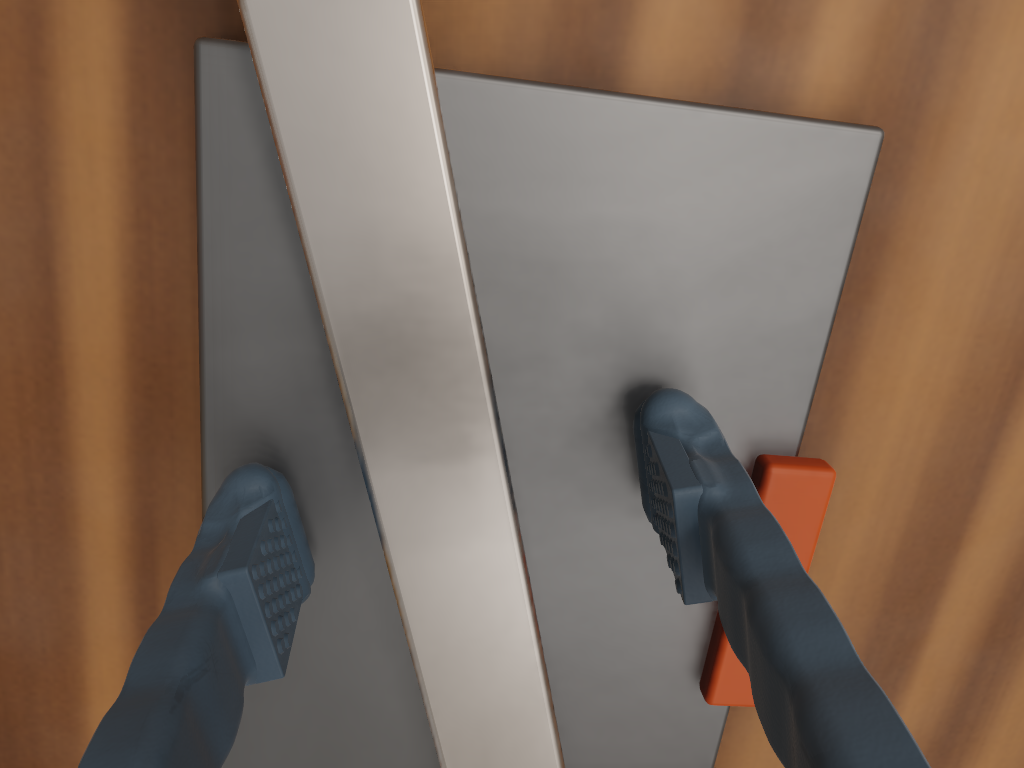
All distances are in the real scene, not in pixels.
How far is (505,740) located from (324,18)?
0.523 ft

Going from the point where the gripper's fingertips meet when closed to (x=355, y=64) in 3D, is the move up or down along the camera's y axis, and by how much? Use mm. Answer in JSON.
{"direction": "up", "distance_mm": 79}

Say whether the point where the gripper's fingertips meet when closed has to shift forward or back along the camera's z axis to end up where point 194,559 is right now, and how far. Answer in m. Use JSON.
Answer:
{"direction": "back", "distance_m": 0.030}

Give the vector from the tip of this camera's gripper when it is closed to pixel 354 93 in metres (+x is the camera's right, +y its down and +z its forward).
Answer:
(-0.018, -0.075, -0.044)

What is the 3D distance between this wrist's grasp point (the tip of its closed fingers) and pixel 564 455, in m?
0.024

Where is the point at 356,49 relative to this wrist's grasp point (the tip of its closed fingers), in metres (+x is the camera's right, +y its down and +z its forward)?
(-0.017, -0.082, -0.046)

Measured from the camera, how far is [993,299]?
184 millimetres

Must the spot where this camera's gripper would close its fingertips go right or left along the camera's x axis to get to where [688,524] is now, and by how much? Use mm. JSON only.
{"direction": "right", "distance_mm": 41}

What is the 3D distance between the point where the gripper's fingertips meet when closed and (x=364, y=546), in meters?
0.030

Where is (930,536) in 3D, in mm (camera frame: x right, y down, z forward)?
(113, 41, 206)

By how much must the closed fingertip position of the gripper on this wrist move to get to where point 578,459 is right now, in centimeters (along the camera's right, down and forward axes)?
(2.5, -0.7, 0.4)

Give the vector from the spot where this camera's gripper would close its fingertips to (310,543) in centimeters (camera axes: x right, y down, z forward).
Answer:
(-3.8, 1.3, 0.6)

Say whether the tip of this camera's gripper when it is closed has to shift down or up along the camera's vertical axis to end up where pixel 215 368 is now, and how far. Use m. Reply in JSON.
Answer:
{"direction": "up", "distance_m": 0.028}

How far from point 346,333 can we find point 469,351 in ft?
0.078

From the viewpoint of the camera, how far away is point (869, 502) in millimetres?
201

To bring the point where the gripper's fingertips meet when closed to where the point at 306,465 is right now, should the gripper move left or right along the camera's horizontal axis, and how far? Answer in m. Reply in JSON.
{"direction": "left", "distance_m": 0.037}

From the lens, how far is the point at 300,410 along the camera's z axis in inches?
6.66

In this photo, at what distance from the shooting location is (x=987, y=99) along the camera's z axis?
0.167 meters

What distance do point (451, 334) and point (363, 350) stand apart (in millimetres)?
17

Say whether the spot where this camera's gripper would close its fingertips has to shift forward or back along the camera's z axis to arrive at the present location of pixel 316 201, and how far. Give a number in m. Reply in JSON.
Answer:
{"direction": "back", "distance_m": 0.038}
